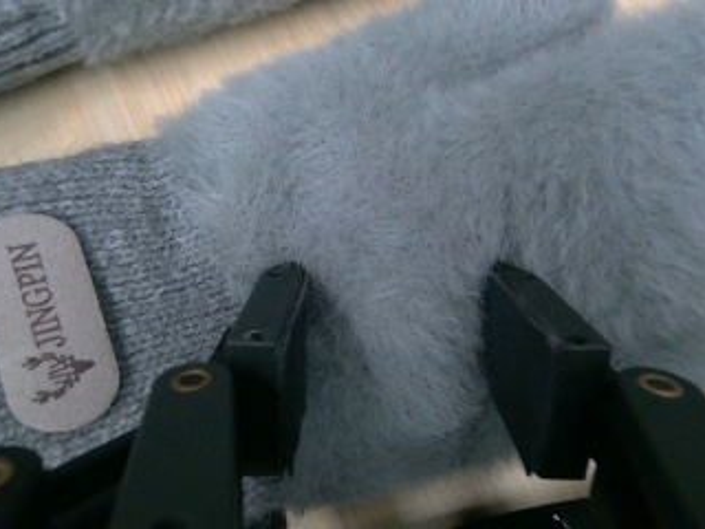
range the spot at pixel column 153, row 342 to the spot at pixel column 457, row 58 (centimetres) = 9.3
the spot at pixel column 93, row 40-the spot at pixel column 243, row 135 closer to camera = spot at pixel column 243, row 135
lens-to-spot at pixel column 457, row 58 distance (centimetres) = 10.5
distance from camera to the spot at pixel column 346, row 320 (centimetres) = 9.5
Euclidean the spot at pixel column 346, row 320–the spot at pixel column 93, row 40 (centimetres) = 10.2
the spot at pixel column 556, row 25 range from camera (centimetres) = 10.3
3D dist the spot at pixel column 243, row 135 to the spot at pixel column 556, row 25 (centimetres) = 7.1
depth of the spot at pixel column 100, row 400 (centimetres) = 10.4
